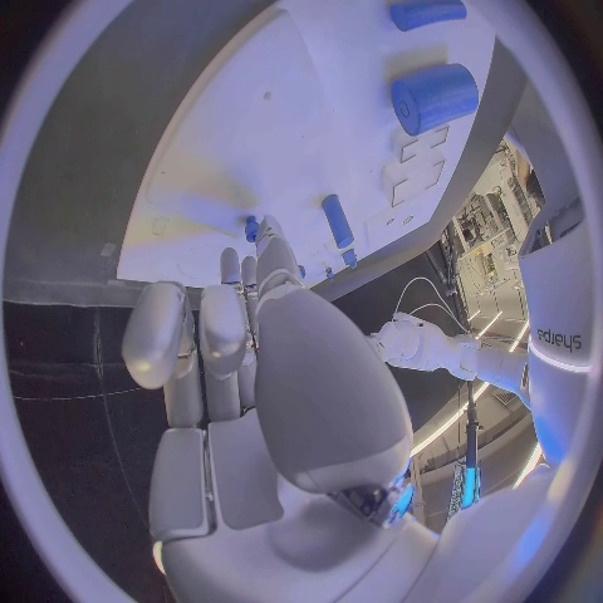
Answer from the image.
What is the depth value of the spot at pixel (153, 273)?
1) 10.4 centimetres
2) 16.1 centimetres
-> 2
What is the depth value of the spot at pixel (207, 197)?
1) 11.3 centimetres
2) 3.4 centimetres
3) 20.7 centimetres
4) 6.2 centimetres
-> 1
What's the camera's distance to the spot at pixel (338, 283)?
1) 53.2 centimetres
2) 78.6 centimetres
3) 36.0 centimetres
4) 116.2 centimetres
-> 1
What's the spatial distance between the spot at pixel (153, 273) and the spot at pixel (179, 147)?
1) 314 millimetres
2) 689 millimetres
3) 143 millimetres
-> 3
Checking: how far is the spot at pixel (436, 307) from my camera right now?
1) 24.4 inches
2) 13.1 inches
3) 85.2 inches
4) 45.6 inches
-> 1
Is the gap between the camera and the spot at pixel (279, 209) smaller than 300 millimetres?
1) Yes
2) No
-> 1
